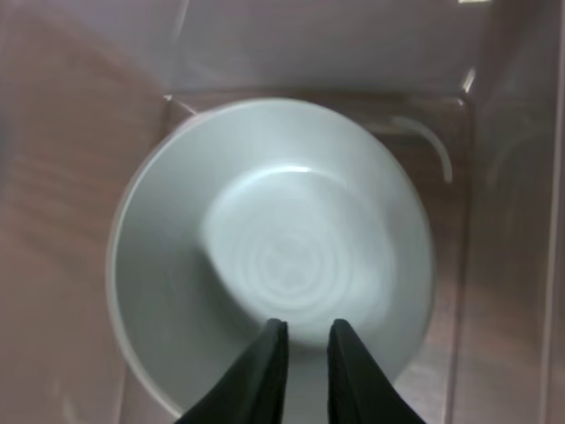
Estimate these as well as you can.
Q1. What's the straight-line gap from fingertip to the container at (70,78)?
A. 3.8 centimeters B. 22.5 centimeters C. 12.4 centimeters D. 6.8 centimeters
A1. B

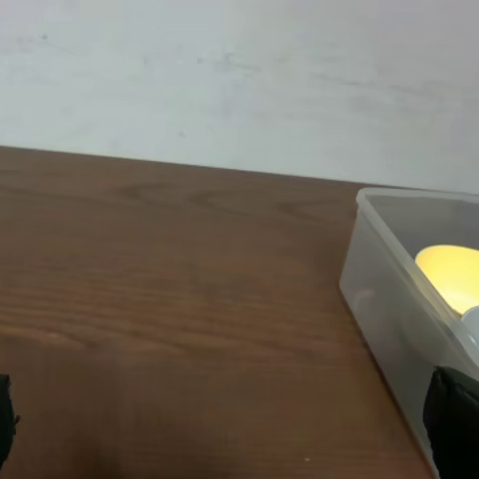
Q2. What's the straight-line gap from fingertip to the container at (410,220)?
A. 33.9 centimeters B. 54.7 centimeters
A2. A

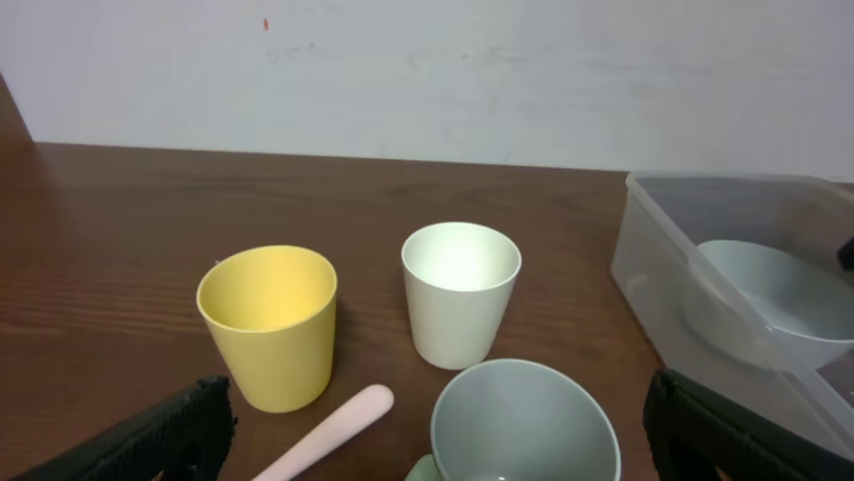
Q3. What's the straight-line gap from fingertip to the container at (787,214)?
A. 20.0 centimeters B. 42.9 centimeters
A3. B

